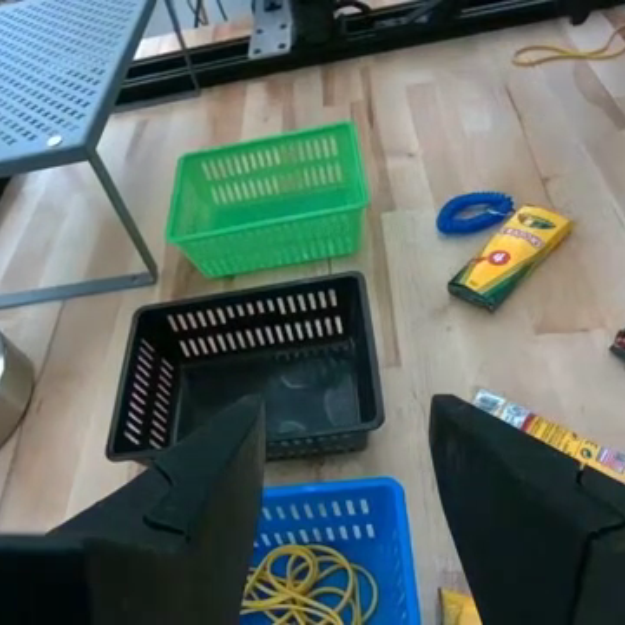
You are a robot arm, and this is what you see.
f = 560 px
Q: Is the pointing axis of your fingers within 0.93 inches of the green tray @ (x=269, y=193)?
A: no
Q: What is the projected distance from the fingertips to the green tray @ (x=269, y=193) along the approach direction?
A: roughly 0.411 metres
